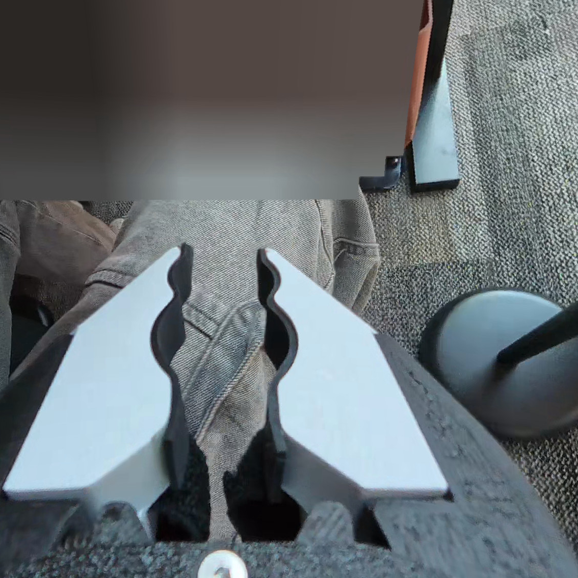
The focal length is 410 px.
further back: the spot at <125, 317> or the black table leg at <439, 102>	the black table leg at <439, 102>
foreground pick, the spot at <338, 396> vs the spot at <568, 11>	the spot at <338, 396>
lens-to-spot at <296, 231> distance	11 inches
the spot at <509, 221> depth (from camera)	31 inches
